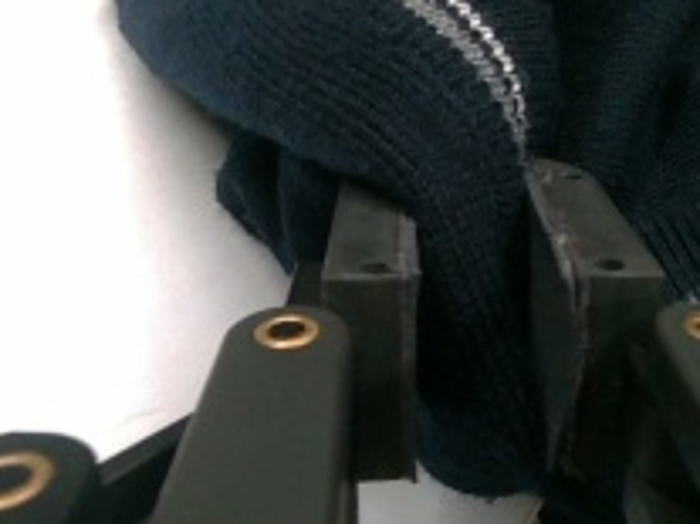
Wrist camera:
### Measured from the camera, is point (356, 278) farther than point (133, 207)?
Nope

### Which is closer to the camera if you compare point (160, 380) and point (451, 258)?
Point (451, 258)

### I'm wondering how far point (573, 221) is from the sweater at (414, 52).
3.4 cm

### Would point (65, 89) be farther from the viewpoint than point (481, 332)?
Yep

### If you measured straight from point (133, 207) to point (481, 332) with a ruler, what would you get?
9.4 cm

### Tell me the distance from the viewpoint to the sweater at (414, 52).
10.5 cm

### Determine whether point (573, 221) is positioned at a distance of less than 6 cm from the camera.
Nope

